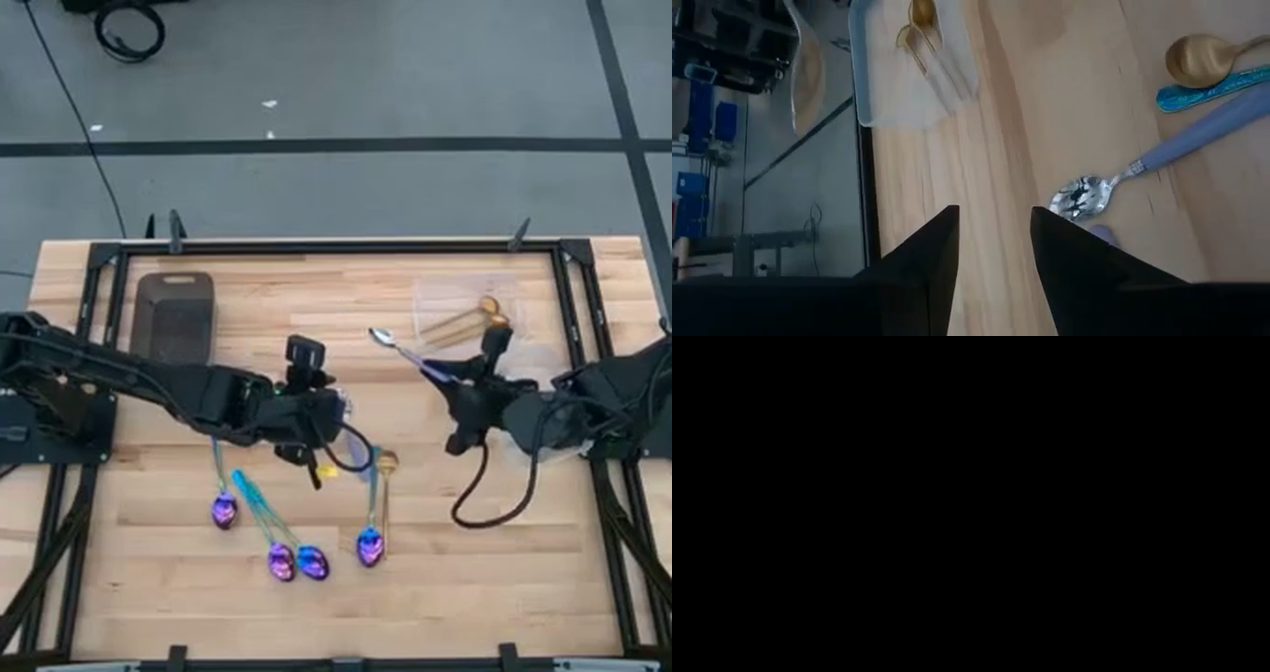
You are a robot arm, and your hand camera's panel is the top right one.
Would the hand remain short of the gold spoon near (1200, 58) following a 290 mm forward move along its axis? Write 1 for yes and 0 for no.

0

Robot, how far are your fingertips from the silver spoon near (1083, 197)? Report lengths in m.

The gap is 0.155 m.

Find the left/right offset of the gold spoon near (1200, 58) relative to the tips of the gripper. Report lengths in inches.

Just about 5.7 in to the right.

